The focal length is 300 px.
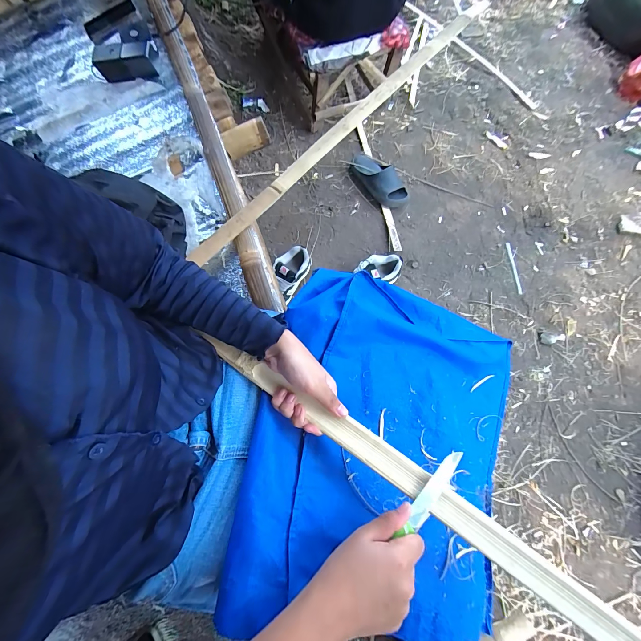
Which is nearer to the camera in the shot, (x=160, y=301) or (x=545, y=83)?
(x=160, y=301)

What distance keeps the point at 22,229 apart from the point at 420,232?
121.9 centimetres

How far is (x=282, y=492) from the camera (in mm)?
347

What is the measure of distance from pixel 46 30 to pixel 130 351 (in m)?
1.261

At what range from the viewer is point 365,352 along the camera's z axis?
0.423 m

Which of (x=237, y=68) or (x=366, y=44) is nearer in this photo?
(x=366, y=44)

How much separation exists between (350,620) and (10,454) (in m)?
0.291

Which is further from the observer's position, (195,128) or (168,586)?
(195,128)

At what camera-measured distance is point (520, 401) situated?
1045 mm

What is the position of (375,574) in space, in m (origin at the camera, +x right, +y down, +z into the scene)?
(0.052, 0.236, 0.275)

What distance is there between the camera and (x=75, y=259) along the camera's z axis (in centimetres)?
22.9

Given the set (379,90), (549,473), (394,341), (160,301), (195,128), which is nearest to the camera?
(160,301)

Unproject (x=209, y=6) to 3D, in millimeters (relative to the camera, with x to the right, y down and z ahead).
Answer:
(-470, -1333, 1256)

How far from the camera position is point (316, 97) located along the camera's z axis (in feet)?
3.882

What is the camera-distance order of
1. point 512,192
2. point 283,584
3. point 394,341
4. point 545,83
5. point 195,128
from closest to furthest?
point 283,584 < point 394,341 < point 195,128 < point 512,192 < point 545,83

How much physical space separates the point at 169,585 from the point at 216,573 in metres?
0.056

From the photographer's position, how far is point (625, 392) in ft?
3.372

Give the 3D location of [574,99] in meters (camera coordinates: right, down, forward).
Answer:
(1.173, -1.019, 1.362)

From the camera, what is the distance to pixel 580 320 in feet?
3.590

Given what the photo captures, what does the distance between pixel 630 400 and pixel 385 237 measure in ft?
3.349

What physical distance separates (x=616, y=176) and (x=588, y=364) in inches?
33.56

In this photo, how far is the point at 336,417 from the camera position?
36.3cm

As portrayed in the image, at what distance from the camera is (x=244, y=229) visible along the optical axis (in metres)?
0.601
